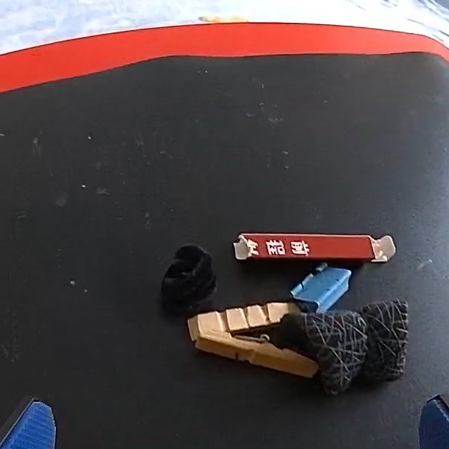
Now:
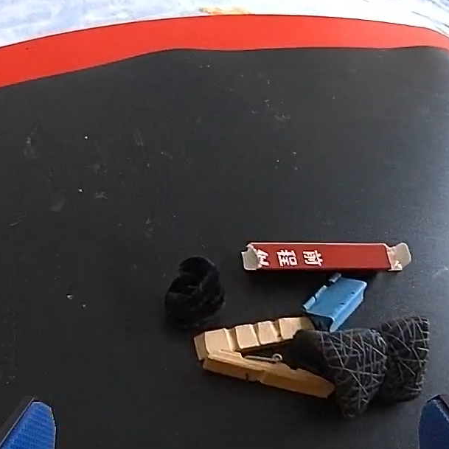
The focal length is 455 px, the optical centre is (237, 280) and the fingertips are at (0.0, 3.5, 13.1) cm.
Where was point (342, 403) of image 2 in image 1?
[325, 380]
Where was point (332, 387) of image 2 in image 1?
[316, 366]
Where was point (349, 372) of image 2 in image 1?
[331, 349]
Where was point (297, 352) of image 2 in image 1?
[284, 334]
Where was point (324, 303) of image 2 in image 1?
[311, 290]
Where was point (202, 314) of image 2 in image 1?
[195, 297]
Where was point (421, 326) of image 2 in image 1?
[400, 308]
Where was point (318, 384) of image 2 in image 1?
[304, 364]
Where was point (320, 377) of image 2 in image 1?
[305, 357]
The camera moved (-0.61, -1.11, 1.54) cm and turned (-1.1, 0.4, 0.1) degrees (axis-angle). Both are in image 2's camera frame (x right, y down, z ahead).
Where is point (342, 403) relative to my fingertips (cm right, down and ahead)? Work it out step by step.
In image 1: (325, 380)
Lens distortion: too large to triangulate
Depth by eye ~ 18.5 cm
Right of the camera ~ 4.5 cm
Down from the camera ~ 5.3 cm
Offset = (right, down, depth) - fingertips = (4.5, 5.3, 18.5) - (0.0, 3.5, 13.1) = (4.5, 1.8, 5.4) cm
Would closing now pinch that exact spot? no
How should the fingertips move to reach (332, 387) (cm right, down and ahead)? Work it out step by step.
In image 1: (316, 366)
Lens distortion: too large to triangulate
Depth by eye ~ 19.9 cm
Right of the camera ~ 4.3 cm
Down from the camera ~ 4.9 cm
Offset = (right, down, depth) - fingertips = (4.3, 4.9, 19.9) - (0.0, 3.5, 13.1) = (4.3, 1.4, 6.8) cm
Would closing now pinch that exact spot? no
